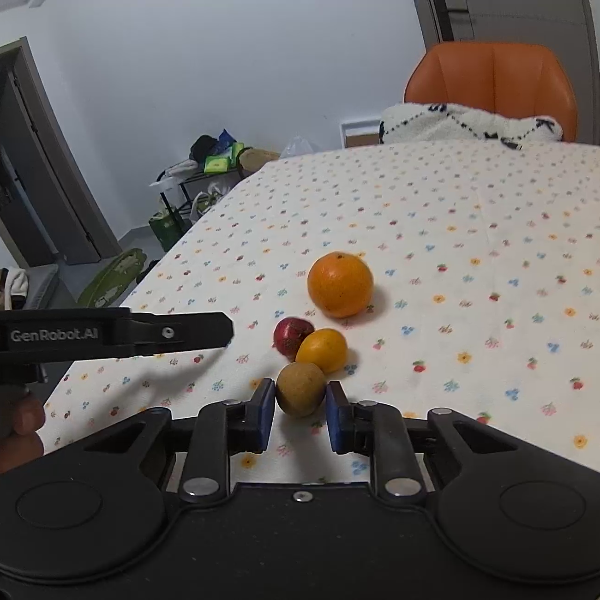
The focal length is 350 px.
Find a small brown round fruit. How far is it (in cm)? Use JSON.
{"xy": [302, 382], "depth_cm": 13.5}
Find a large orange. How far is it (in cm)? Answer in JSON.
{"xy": [340, 282], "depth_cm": 19.7}
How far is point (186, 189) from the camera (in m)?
1.899
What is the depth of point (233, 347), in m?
0.223
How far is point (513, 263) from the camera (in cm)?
20.9
